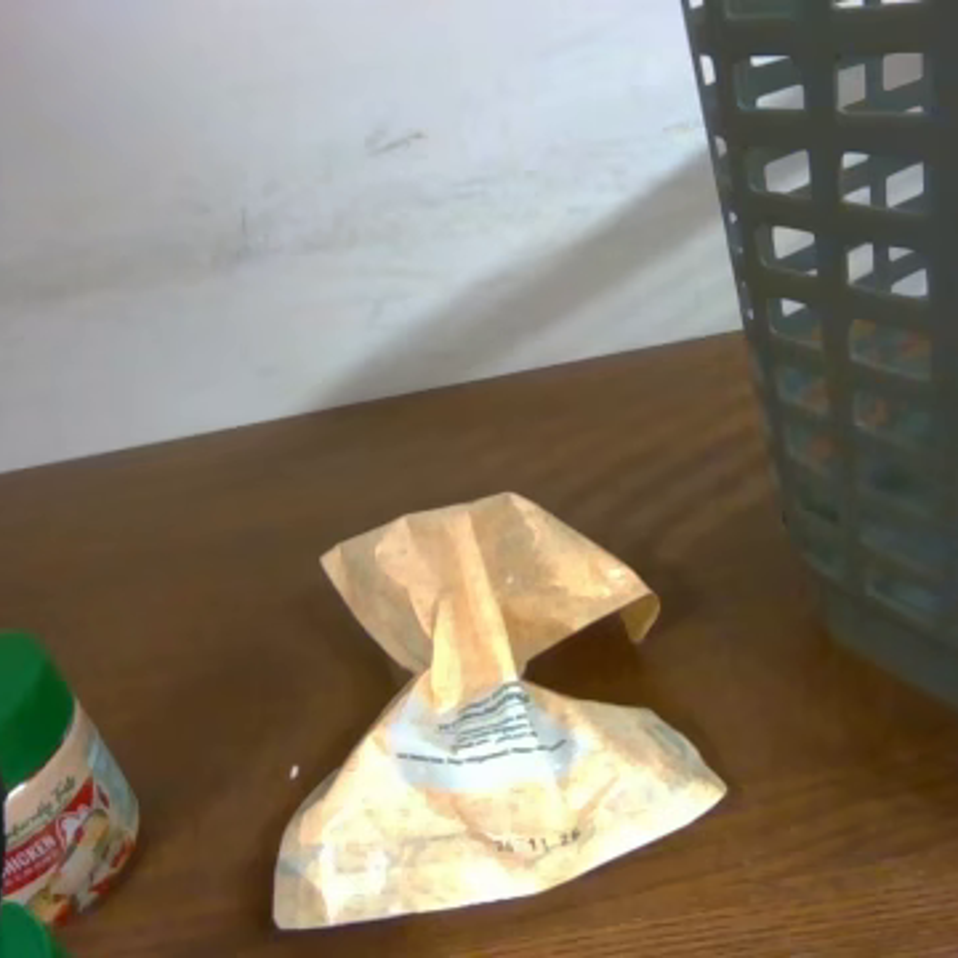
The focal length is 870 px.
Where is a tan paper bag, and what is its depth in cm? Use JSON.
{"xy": [509, 783], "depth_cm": 26.0}
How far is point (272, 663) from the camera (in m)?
0.391
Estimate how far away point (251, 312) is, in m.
0.595
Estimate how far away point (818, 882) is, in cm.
25.9
